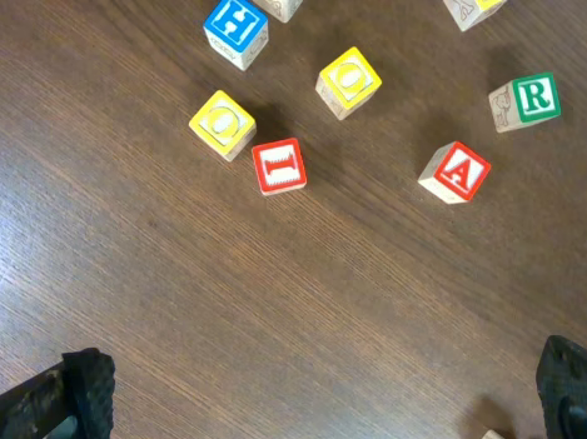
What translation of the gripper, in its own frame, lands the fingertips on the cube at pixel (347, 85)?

right: 0.9 in / up: 1.5 in / forward: 8.0 in

